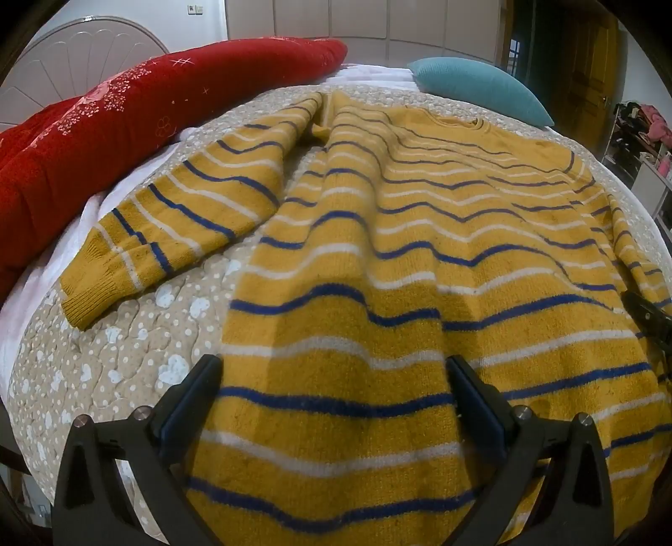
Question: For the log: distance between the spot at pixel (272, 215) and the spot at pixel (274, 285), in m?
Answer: Around 0.071 m.

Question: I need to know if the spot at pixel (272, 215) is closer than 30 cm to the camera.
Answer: Yes.

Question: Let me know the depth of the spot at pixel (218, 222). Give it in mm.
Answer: Around 152 mm.

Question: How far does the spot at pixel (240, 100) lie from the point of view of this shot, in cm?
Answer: Around 38.6 cm.

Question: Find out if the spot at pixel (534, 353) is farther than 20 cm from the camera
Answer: No.

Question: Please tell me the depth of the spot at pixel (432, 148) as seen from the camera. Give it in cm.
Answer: Around 22.6 cm.

